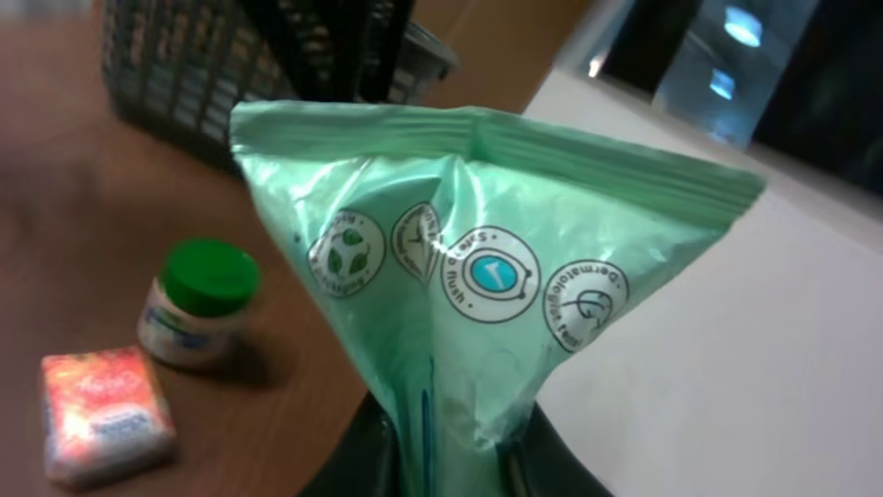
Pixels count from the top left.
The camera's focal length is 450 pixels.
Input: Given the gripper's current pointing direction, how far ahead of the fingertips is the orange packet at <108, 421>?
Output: around 127 mm
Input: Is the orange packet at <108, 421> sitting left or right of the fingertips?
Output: left
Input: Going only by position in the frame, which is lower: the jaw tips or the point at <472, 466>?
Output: the point at <472, 466>
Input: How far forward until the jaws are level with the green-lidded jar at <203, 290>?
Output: around 202 mm
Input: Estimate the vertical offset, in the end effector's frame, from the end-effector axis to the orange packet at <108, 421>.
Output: down by 137 mm
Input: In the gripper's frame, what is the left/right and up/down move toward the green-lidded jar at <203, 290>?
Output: left by 168 mm / down by 89 mm
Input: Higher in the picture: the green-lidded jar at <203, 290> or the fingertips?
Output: the green-lidded jar at <203, 290>
